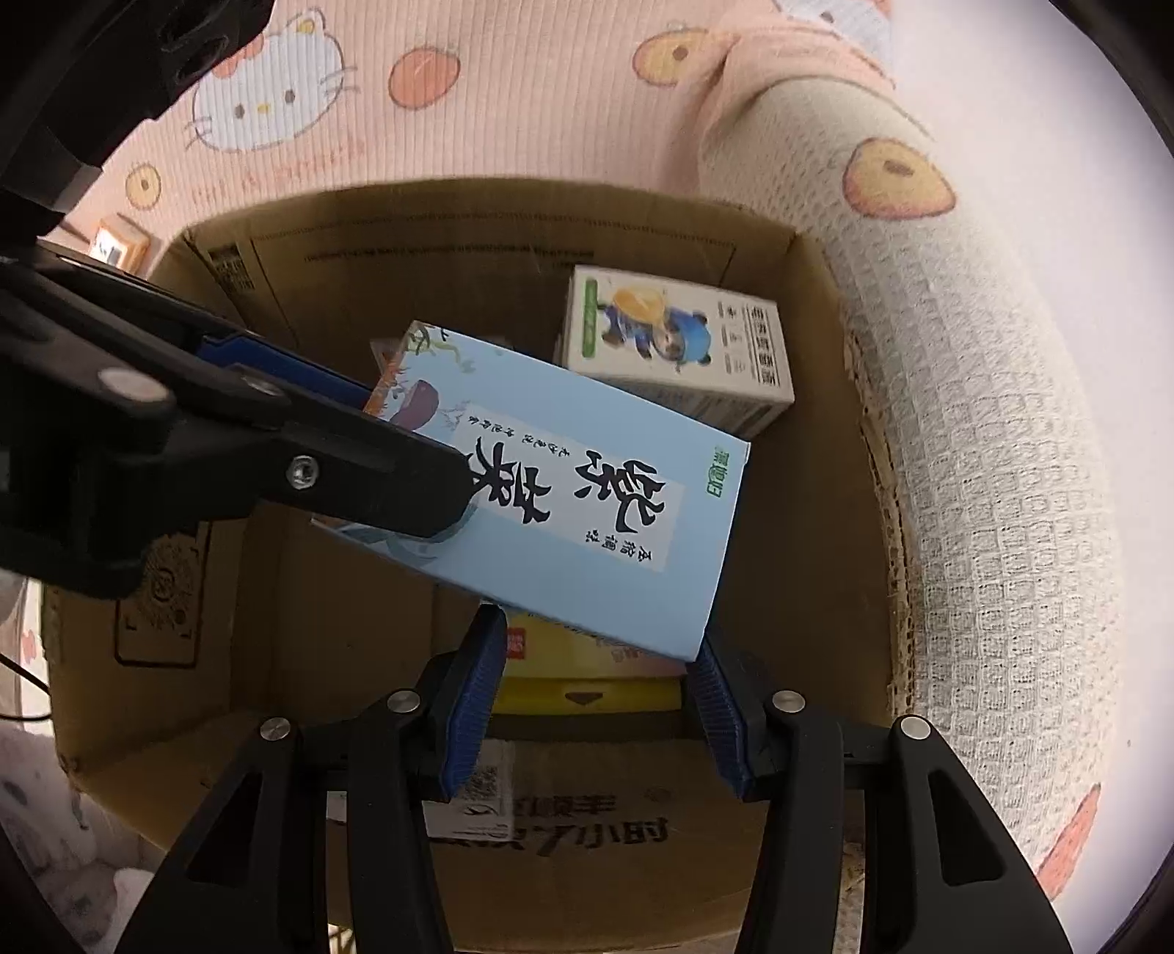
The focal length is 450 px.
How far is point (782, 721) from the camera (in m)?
0.067
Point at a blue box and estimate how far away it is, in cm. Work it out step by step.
Pixel: (587, 508)
Endpoints: (501, 605), (586, 378)
Size in pixels = sqrt((586 - 501)^2 + (605 - 378)^2) = 242 px
Real size: about 5.8 cm
Depth = focal length * real size / size in pixels = 450 * 5.8 / 242 = 10.8 cm
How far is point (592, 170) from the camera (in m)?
0.384
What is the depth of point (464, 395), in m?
0.104
